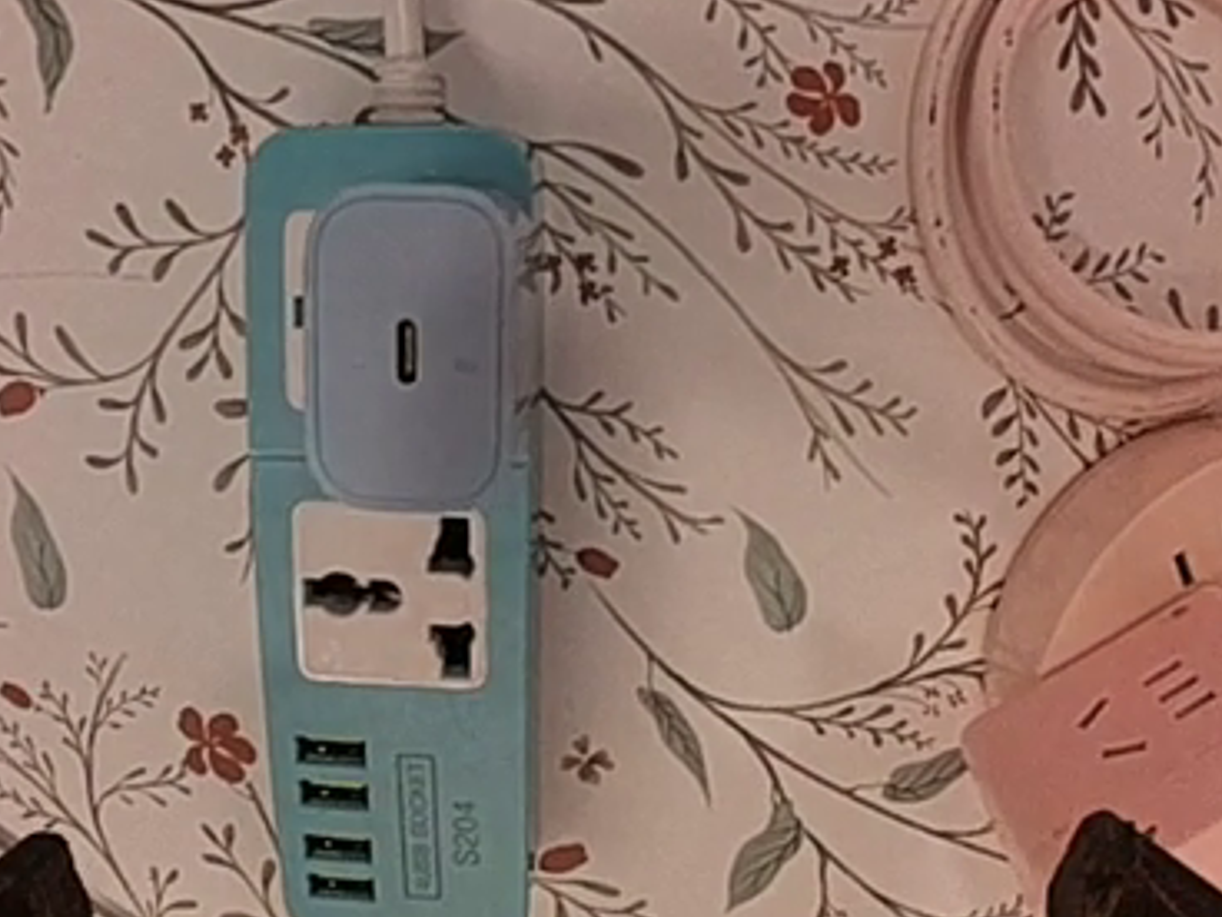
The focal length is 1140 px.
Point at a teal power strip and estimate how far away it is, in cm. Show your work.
Pixel: (400, 769)
Edge pixels: (253, 541), (528, 538)
Size in the image = sqrt((528 - 253)^2 + (541 - 538)^2) = 275 px
True size ≈ 4.8 cm
Depth = focal length * true size / size in the image = 1140 * 4.8 / 275 = 19.9 cm
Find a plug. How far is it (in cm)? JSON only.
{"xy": [1203, 729], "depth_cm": 15.1}
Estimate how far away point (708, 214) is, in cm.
21.2
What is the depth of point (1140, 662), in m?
0.176
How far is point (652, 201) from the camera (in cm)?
21.2
